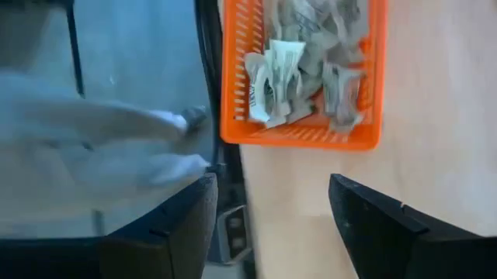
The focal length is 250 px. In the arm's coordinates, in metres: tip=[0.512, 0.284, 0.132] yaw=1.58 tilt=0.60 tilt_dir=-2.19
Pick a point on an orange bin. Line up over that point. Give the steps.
Orange bin: pixel (306, 134)
Where the gripper would land: (333, 158)
Error right in the image ≈ -0.016 m
Error up in the image ≈ 0.021 m
Image right, in the arm's axes = (cos(yaw), sin(yaw)) = (cos(1.58), sin(1.58)) = (-0.009, 1.000)
Image up, in the arm's axes = (-sin(yaw), cos(yaw)) = (-1.000, -0.009)
Move = error right · image right + error up · image up = -0.016 · (-0.009, 1.000) + 0.021 · (-1.000, -0.009) = (-0.021, -0.016) m
Target = tip + move = (0.512, 0.284) + (-0.021, -0.016) = (0.491, 0.268) m
Length of the move = √((-0.021)² + (-0.016)²) = 0.026 m
Lined up before moving (within 0.02 m)? 0.026 ≥ 0.02, so no
